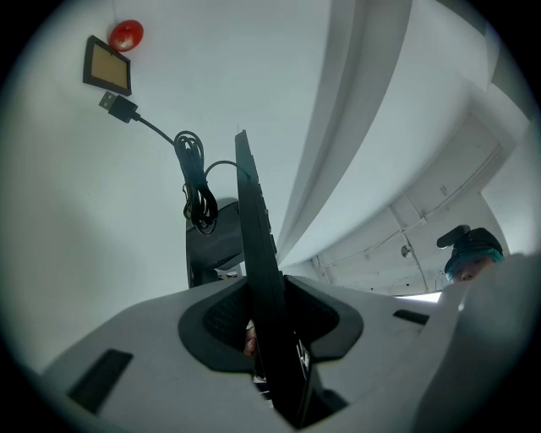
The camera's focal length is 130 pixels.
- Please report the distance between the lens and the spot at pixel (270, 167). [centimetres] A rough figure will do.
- Approximately 53 cm.
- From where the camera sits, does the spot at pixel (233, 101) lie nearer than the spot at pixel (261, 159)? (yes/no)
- Yes.
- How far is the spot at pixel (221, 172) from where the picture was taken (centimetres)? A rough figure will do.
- Approximately 49 cm.
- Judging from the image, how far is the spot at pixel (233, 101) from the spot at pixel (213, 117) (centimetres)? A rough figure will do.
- Approximately 8 cm.
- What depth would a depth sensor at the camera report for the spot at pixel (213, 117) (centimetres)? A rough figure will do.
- Approximately 31 cm.
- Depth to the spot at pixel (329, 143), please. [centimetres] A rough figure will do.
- Approximately 46 cm.
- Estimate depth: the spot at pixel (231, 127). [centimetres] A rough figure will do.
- Approximately 35 cm.
